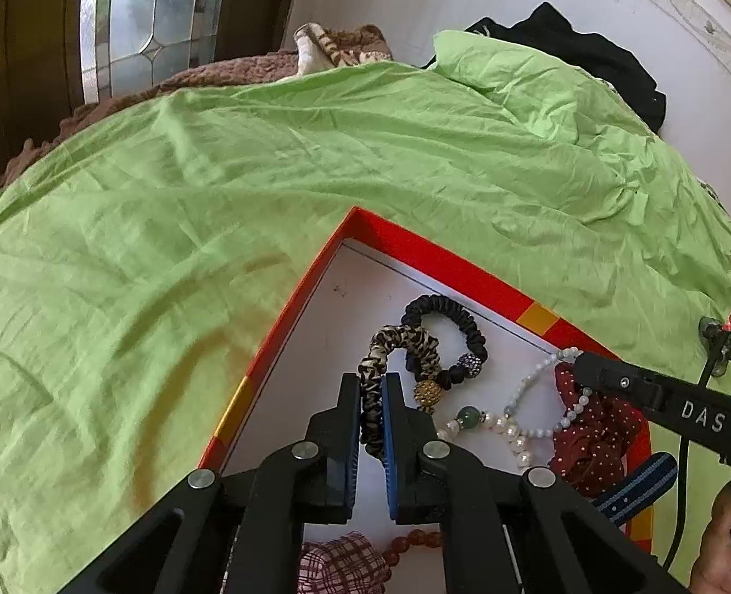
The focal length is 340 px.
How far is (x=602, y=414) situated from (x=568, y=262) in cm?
19.0

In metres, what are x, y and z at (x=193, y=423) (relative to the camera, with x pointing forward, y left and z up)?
(0.118, 0.071, -0.052)

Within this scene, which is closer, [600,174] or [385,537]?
[385,537]

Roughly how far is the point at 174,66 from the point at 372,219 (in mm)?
771

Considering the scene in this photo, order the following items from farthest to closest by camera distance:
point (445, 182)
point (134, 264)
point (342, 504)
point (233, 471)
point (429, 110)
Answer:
point (429, 110)
point (445, 182)
point (134, 264)
point (233, 471)
point (342, 504)

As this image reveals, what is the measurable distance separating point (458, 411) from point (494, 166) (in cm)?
28.8

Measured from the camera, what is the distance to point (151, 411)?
0.369ft

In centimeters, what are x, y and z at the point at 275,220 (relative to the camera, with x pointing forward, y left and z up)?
(19.4, 5.4, 4.6)

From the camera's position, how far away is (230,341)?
5.70 inches

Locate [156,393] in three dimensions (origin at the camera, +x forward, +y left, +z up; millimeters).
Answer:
(117, 87, -40)

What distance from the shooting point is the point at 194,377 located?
0.419 feet

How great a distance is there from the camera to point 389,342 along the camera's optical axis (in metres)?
0.136

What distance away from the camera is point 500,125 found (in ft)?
1.178

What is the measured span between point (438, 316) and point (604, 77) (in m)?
0.577

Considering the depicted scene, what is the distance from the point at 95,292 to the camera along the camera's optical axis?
0.133 m

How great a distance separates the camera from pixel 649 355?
27.0cm

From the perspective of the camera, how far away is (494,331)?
0.668 feet

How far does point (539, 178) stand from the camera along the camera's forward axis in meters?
0.347

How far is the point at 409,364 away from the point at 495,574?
0.412 ft

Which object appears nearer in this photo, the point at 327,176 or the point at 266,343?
the point at 266,343

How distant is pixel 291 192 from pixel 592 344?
0.235 meters

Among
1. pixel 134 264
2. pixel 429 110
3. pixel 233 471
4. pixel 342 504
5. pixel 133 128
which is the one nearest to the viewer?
pixel 342 504
